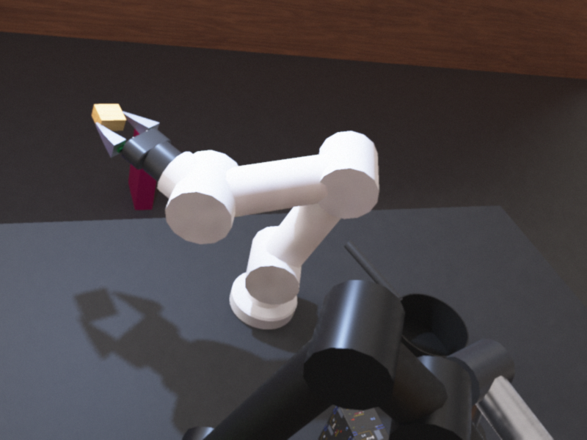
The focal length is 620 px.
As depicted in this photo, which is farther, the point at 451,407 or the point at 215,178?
the point at 215,178

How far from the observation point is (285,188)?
1.035 m

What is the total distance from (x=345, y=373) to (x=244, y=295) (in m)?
0.690

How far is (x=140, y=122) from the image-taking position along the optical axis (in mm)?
1086

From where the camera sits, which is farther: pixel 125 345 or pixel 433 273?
pixel 433 273

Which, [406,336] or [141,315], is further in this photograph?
[406,336]

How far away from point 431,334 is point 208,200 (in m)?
0.682

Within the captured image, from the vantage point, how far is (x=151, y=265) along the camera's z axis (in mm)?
1340

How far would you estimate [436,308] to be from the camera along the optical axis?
4.490 ft

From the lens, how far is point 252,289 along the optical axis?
122.8 cm

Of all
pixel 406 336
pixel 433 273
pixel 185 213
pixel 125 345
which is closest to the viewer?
pixel 185 213

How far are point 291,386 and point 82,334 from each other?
613 mm

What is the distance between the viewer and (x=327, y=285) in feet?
4.709

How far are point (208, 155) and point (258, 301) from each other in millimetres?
351

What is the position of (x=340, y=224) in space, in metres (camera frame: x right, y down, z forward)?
(0.122, 0.012, 1.619)

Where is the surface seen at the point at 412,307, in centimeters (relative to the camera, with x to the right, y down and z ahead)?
(26.6, 19.6, 137.8)

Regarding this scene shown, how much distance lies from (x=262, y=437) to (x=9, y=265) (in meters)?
0.744

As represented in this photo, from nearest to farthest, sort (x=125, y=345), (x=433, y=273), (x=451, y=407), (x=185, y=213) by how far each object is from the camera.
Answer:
(x=451, y=407) → (x=185, y=213) → (x=125, y=345) → (x=433, y=273)

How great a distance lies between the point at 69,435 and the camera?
3.329ft

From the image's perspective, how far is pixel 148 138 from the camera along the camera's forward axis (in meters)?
1.048

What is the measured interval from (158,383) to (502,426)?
1.959 feet

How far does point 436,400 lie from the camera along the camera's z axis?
71.0 cm

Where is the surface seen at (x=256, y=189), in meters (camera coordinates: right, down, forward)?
(-0.061, -0.050, 1.021)
